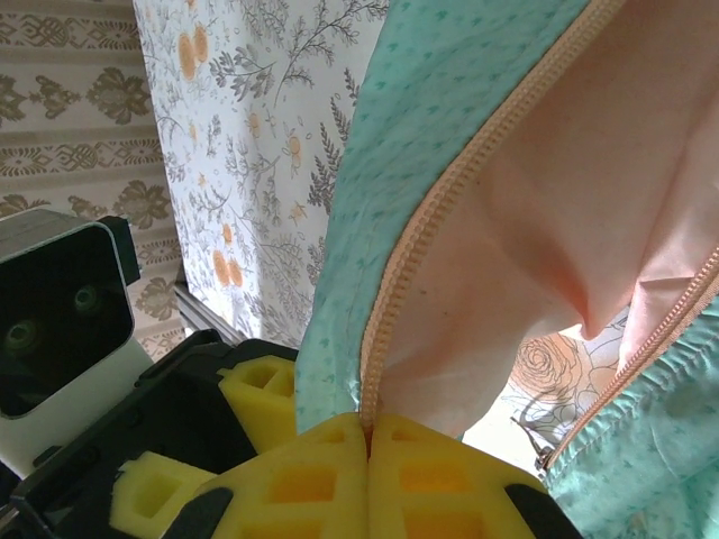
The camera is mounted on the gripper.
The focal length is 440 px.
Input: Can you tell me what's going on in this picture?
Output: Yellow gripper fingers are at the edge of a mint green fabric item with a pink lining and an open peach zipper, with patterned fabric or paper-like surfaces behind it.
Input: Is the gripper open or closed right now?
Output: The gripper is closed, with its two front fingertips together.
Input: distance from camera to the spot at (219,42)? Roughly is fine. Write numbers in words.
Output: three hundred thirty-two millimetres
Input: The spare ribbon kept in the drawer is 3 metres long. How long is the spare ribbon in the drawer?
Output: 3 metres
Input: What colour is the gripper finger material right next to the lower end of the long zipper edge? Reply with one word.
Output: Yellow
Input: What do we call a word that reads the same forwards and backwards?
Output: It's called a palindrome.
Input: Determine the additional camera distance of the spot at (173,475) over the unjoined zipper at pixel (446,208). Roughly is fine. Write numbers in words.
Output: thirty-nine millimetres
